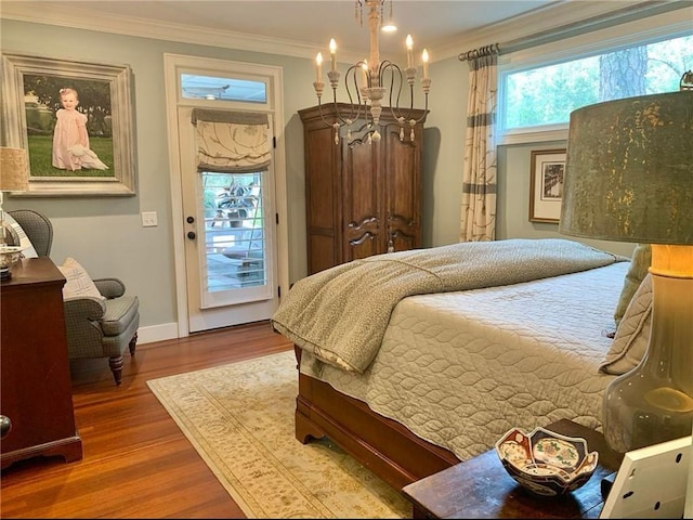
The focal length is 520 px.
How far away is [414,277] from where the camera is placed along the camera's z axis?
7.41ft

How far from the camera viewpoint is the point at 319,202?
15.6 ft

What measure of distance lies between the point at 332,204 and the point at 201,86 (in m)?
1.51

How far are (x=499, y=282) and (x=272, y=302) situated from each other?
298 centimetres

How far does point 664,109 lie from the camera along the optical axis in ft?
3.03

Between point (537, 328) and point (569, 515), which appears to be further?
point (537, 328)

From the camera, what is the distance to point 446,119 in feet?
16.5

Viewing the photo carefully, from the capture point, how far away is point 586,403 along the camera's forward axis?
4.69 feet

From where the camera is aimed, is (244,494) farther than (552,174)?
No

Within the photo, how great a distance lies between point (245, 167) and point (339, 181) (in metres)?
0.86

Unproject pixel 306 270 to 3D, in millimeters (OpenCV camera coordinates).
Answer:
(-388, 101, 5094)

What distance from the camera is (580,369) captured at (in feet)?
4.84

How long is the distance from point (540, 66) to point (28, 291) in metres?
3.93

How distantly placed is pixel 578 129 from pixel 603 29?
326 cm

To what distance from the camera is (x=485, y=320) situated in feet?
6.04

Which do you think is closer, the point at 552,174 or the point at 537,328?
the point at 537,328

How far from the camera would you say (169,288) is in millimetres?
4504

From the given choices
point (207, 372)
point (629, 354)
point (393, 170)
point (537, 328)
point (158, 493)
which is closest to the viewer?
point (158, 493)

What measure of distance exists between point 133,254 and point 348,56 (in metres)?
2.75

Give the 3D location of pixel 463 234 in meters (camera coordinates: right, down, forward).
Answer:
(1.07, -0.23, 4.73)

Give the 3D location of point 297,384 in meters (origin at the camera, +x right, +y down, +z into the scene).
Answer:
(-0.33, 0.82, 3.45)

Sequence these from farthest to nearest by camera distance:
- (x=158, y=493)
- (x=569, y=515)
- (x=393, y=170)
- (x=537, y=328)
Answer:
(x=393, y=170), (x=537, y=328), (x=569, y=515), (x=158, y=493)

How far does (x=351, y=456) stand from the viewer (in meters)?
2.33
